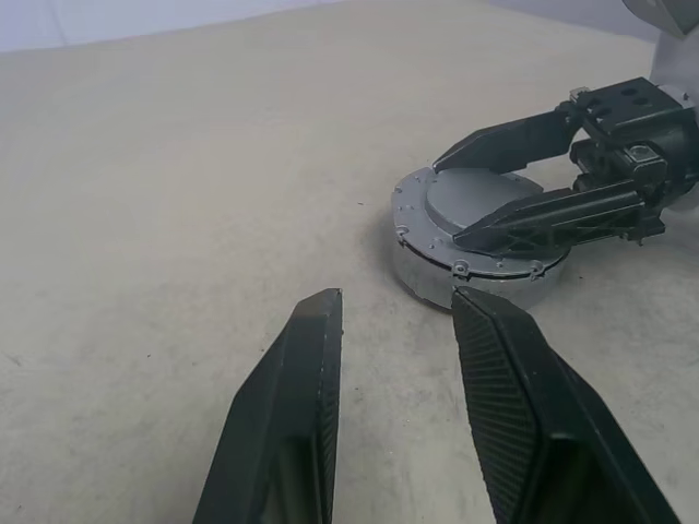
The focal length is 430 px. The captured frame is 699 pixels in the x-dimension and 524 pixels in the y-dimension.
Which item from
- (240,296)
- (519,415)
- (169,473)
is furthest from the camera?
(240,296)

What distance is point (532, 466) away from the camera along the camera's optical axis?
62 millimetres

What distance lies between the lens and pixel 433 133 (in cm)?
33.7

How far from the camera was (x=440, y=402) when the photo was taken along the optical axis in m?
0.179

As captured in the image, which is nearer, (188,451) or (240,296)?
(188,451)

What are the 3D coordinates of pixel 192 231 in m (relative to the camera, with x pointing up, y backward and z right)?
(0.018, -0.247, -0.091)

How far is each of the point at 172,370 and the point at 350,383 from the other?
3.04 inches

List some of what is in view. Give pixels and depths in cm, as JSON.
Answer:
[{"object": "motor housing", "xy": [431, 271], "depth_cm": 19.2}]

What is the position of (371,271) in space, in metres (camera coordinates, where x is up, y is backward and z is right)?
(-0.004, -0.234, 0.011)

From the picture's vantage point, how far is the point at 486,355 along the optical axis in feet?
0.257

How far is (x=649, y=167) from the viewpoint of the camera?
0.167m

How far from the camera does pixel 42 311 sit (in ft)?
0.679

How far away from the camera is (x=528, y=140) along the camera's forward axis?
8.58 inches

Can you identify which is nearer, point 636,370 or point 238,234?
point 636,370

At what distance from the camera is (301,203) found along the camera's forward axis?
0.895ft

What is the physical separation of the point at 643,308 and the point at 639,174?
77 mm

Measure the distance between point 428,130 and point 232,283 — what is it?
20.6 centimetres

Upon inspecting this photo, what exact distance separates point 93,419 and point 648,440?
21.7 centimetres
